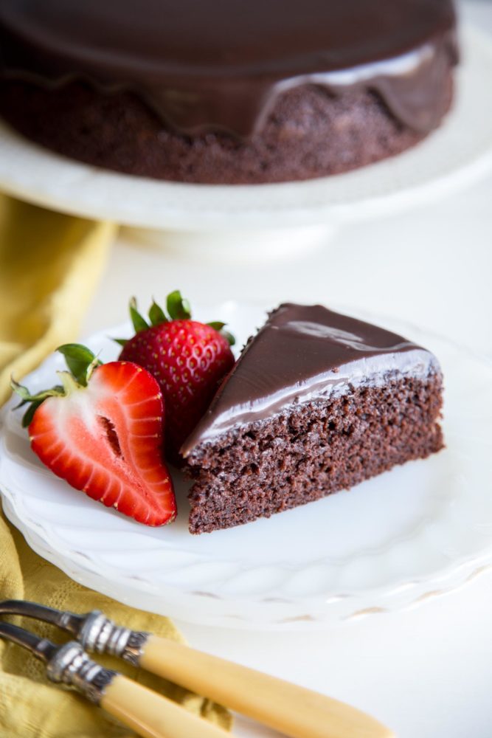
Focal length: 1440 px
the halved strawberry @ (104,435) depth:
44 cm.
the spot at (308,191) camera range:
60 cm.
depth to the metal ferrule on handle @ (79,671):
38 cm.
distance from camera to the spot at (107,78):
59 cm.
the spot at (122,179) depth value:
60 cm.
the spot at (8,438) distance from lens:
46 cm.
